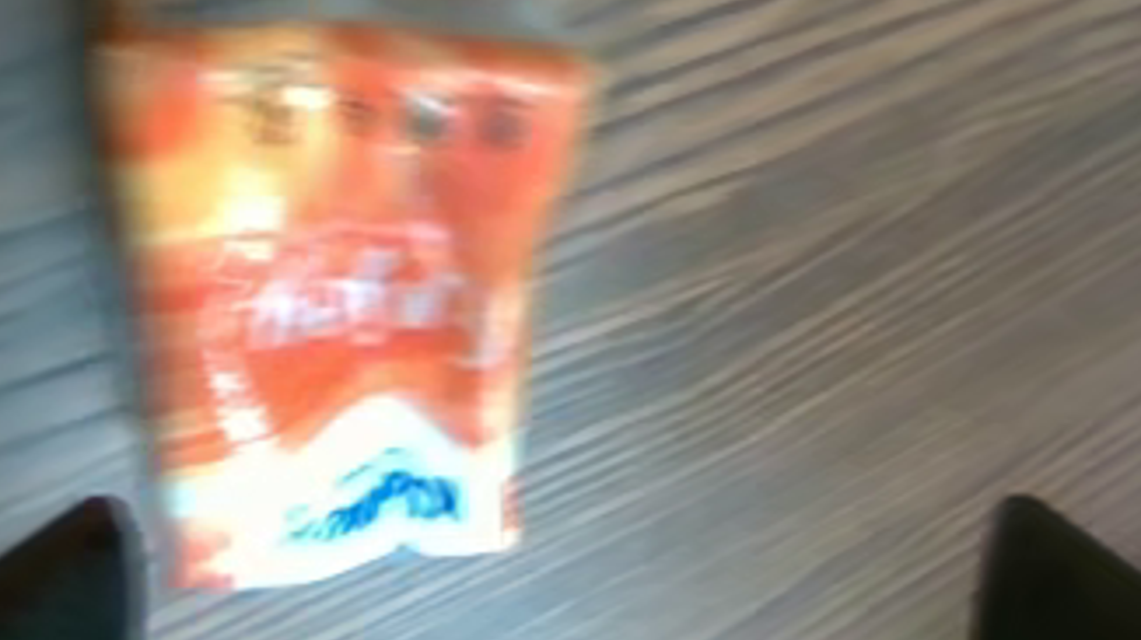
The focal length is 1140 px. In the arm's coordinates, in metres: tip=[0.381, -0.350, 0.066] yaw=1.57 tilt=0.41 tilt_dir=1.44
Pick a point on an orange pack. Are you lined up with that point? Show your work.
Orange pack: pixel (341, 113)
Going straight down, the gripper lands at: (392, 306)
Gap right in the image ~ -0.003 m
Gap up in the image ~ 0.022 m
Image right, in the arm's axes = (cos(yaw), sin(yaw)) = (cos(1.57), sin(1.57)) = (0.001, 1.000)
Image up, in the arm's axes = (-sin(yaw), cos(yaw)) = (-1.000, 0.001)
Move = gap right * image right + gap up * image up = -0.003 * (0.001, 1.000) + 0.022 * (-1.000, 0.001) = (-0.022, -0.003) m
New position = tip + move = (0.381, -0.350) + (-0.022, -0.003) = (0.359, -0.353) m
Distance to move = sqrt((-0.022)**2 + (-0.003)**2) = 0.022 m
Lined up (within 0.02 m)? 0.022 >= 0.02, so no
